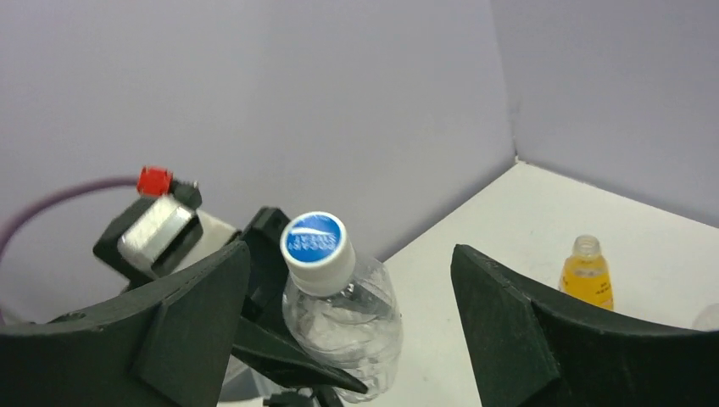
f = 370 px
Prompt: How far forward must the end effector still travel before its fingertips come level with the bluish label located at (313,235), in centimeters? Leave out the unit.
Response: 1

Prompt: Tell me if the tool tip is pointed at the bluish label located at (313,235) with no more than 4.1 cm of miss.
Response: Yes

